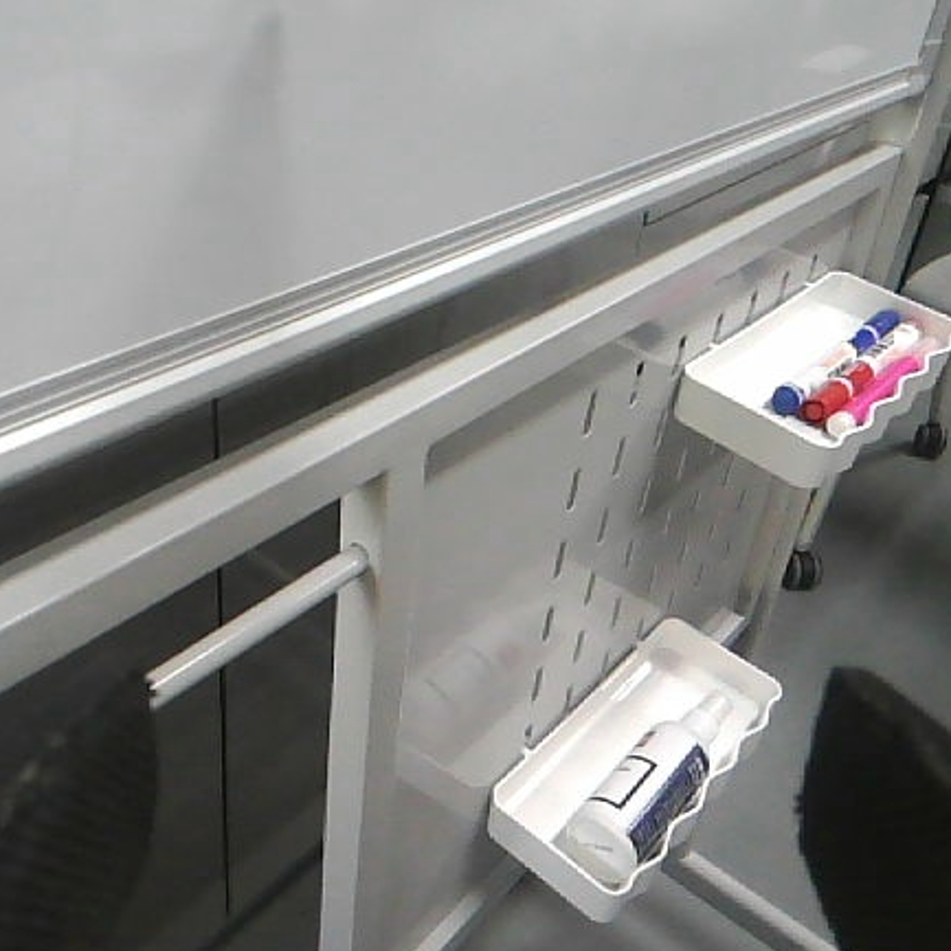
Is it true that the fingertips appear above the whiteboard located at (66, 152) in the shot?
no
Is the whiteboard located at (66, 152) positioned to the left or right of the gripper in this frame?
left
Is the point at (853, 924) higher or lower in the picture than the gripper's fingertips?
lower
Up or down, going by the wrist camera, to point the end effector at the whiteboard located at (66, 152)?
up
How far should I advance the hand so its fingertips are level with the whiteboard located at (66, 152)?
124 mm
